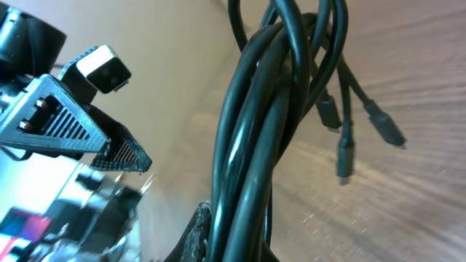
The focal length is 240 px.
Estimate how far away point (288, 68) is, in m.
0.077
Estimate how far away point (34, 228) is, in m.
2.313
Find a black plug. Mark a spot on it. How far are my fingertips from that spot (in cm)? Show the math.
Where the fingertips would meet: pixel (230, 216), depth ≈ 9.5 cm
Black plug: pixel (384, 124), depth ≈ 27.6 cm
Forward = object depth - fingertip depth = 27.6 - 9.5 = 18.1 cm
Right of the fingertips ≈ 18.0 cm
Down from the fingertips ≈ -4.2 cm
Straight-line distance = sqrt(forward^2 + right^2 + down^2) = sqrt(18.1^2 + 18.0^2 + (-4.2)^2) = 25.9 cm
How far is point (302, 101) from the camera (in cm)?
7.6
